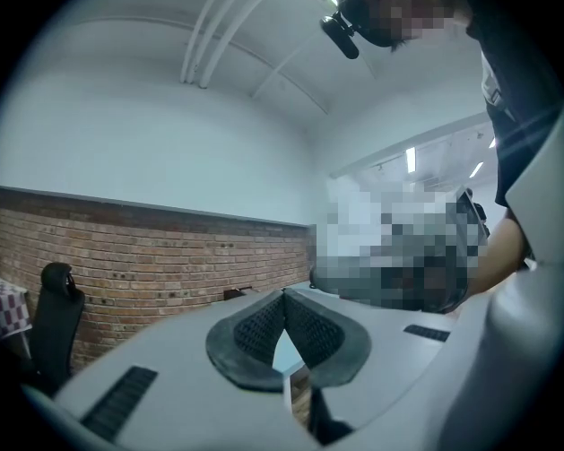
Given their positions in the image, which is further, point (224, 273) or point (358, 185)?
point (358, 185)

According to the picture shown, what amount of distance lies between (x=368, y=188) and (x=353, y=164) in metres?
2.674

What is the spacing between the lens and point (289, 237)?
1.535 metres

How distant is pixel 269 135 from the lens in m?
1.436

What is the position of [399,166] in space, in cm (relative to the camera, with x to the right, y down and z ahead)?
(308.4, -154.5, 272.9)

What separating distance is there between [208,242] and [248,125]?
1.269 m

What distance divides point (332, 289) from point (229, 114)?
1.683 m

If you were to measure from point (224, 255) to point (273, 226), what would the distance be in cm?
58.4

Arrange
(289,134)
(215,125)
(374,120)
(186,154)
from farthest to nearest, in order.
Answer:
(289,134)
(374,120)
(215,125)
(186,154)

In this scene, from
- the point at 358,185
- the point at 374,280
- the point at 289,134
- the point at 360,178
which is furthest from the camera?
the point at 360,178

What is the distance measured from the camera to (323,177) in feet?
5.646

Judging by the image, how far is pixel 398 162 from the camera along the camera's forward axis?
261.0 centimetres

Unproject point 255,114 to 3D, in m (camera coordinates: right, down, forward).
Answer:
(-0.317, -1.354, 1.359)

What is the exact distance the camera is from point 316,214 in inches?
67.90

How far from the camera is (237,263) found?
3.587 ft

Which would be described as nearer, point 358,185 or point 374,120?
point 374,120

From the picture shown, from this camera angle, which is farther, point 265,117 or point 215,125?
point 265,117

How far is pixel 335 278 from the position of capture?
0.366ft

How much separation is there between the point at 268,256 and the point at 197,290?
0.688 meters

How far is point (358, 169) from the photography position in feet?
5.305

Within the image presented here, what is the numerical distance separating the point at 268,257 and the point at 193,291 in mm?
717

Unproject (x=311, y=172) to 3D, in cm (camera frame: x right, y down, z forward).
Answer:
(42.6, -76.3, 185.5)

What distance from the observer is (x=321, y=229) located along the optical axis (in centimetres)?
166.9
